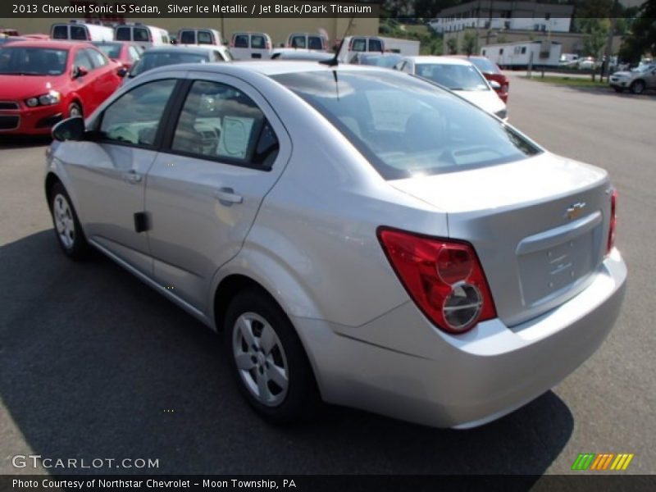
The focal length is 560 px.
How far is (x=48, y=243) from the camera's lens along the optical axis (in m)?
5.17

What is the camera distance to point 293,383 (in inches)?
98.5

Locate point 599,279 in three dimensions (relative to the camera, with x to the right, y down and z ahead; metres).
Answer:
(1.29, 0.16, 2.65)

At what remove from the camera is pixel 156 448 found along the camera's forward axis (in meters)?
2.58

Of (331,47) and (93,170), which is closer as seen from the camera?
(93,170)

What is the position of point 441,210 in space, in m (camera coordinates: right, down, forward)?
(0.42, -0.13, 2.06)

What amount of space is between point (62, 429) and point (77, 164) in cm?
221

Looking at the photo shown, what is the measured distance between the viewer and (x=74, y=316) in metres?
3.79

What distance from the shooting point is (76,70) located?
1059cm

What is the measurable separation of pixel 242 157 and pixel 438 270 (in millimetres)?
1269

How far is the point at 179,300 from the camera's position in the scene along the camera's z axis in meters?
3.32

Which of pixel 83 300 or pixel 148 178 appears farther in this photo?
pixel 83 300

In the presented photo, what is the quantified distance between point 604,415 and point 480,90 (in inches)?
343

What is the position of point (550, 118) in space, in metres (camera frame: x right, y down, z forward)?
(6.51, -3.73, 16.28)

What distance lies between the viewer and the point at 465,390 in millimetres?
2049

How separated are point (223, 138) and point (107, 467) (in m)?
1.69

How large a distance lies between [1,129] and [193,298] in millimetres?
8197

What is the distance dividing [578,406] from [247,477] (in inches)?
68.7

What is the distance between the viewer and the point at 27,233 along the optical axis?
5.41m

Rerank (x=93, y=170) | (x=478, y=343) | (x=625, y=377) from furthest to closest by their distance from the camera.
(x=93, y=170) > (x=625, y=377) > (x=478, y=343)

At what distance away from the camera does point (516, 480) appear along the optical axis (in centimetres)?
242

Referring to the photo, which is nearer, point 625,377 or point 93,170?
point 625,377

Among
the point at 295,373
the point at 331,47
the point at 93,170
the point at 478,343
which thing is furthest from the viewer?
the point at 331,47
